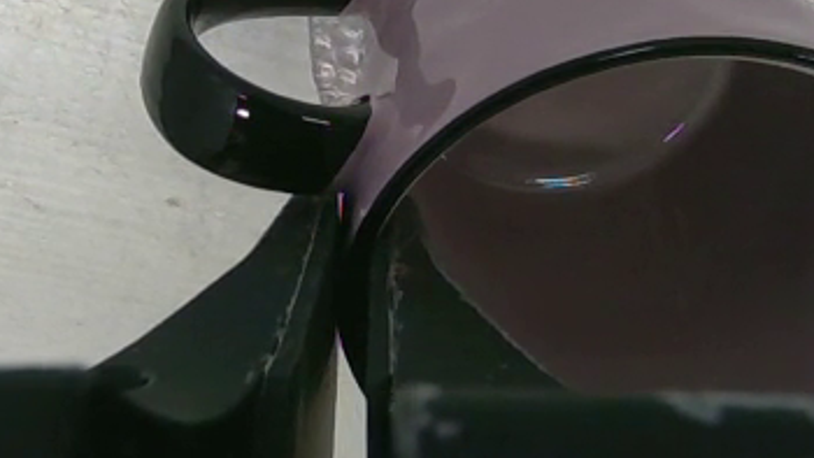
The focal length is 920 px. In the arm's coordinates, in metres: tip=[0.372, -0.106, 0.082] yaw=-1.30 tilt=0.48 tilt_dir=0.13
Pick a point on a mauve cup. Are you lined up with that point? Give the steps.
Mauve cup: at (652, 163)
Going straight down, the gripper lands at: (351, 68)
Error right in the picture ≈ 0.065 m
Error up in the picture ≈ -0.016 m
Picture right, in the arm's axes = (cos(yaw), sin(yaw)) = (cos(-1.30), sin(-1.30)) = (0.267, -0.964)
Picture up, in the arm's axes = (-sin(yaw), cos(yaw)) = (0.964, 0.267)
Move = error right × picture right + error up × picture up = 0.065 × (0.267, -0.964) + (-0.016) × (0.964, 0.267) = (0.002, -0.067) m
New position = tip + move = (0.372, -0.106) + (0.002, -0.067) = (0.374, -0.173) m
Length of the move = √(0.002² + (-0.067)²) = 0.067 m
Lined up (within 0.02 m)? 0.067 ≥ 0.02, so no
